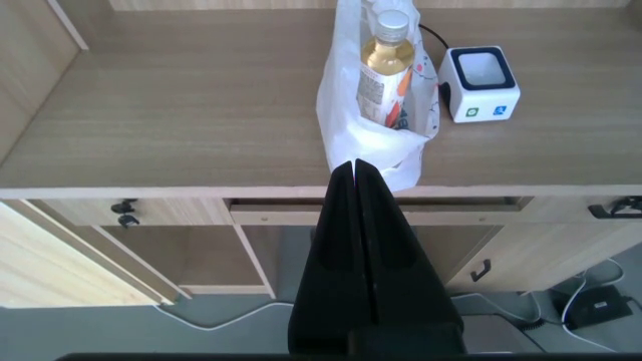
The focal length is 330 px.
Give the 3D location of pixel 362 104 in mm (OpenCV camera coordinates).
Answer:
(67, -121, 490)

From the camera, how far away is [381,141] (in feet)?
1.251

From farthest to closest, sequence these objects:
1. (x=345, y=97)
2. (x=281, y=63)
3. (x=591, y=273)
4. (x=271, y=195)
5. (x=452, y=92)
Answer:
(x=591, y=273)
(x=281, y=63)
(x=452, y=92)
(x=271, y=195)
(x=345, y=97)

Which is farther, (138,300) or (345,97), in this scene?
(138,300)

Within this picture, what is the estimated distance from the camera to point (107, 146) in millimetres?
534

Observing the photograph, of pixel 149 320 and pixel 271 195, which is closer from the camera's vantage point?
pixel 271 195

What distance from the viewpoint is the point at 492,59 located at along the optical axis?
1.809 ft

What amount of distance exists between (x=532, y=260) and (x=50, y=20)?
3.670 feet

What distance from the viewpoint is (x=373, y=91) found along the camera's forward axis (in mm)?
461

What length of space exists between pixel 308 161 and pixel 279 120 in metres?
0.103

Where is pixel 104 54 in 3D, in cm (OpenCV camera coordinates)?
(-42.9, -26.9, 67.3)

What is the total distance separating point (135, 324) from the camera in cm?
109.9

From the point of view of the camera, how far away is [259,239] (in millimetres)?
855

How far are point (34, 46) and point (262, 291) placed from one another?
0.865m

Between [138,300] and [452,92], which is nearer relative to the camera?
[452,92]

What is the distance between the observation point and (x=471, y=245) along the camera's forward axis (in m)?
0.769

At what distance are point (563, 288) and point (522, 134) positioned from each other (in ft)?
2.844

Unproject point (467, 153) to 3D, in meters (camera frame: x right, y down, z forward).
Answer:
(0.239, -0.052, 0.523)

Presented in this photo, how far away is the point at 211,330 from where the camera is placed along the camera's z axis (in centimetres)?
108.1

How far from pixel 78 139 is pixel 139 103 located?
113 millimetres

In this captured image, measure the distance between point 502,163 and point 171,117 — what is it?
545mm

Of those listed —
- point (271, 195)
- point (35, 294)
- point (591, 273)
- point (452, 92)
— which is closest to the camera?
point (271, 195)

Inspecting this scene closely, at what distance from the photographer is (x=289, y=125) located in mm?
555
